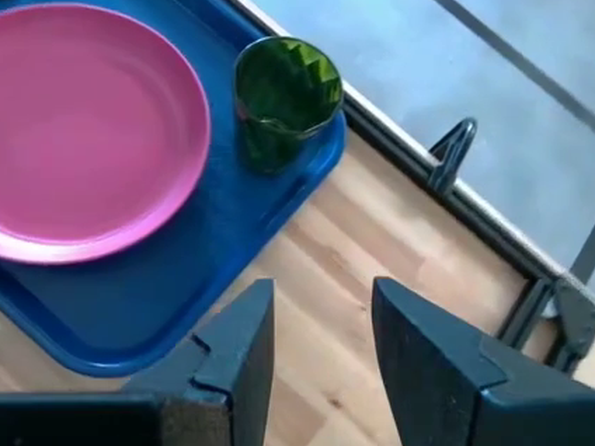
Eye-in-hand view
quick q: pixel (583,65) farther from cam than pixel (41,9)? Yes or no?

yes

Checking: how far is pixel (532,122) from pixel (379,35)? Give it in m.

0.64

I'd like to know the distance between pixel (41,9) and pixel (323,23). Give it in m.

1.34

